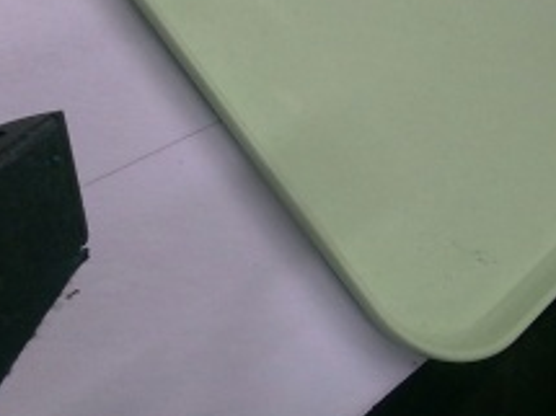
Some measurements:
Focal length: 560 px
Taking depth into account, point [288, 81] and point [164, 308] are 94mm apart.
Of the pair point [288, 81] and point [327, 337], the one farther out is point [288, 81].
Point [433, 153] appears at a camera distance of 211mm.
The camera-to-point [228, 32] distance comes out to 210mm.
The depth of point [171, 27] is 203mm.
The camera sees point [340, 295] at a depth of 183mm.
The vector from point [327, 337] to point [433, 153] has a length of 83mm.
